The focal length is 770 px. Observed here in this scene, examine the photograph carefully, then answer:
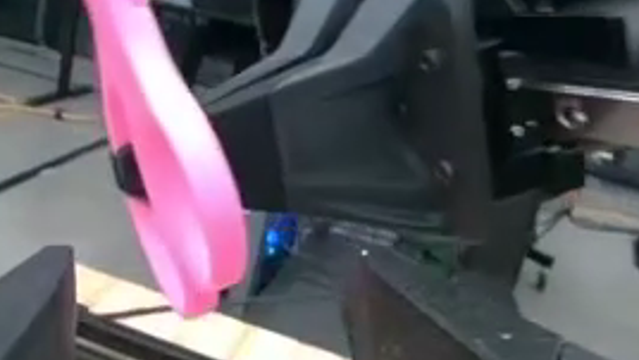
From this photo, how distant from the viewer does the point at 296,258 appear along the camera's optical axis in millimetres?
2727

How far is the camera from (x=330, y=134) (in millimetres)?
179

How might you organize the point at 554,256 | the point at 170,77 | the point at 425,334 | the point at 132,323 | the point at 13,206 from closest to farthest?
the point at 425,334 → the point at 170,77 → the point at 132,323 → the point at 13,206 → the point at 554,256

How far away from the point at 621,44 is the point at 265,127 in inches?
2.80

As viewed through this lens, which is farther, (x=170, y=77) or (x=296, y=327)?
(x=296, y=327)

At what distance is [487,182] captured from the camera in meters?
0.175

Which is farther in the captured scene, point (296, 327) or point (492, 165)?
point (296, 327)

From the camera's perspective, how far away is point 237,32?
15.218 feet

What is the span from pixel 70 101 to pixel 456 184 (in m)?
4.894

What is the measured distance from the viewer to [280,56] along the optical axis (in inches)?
7.98

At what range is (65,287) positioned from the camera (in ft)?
0.290

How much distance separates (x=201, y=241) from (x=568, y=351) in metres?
0.068

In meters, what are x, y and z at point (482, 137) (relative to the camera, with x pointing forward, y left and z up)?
(0.172, -0.033, 0.009)

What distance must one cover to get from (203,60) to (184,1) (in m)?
0.401

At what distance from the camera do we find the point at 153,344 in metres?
0.708

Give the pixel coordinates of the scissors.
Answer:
(158, 156)

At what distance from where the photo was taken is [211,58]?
4761 millimetres

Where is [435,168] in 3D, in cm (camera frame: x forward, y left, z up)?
(18.3, -2.5, 0.3)
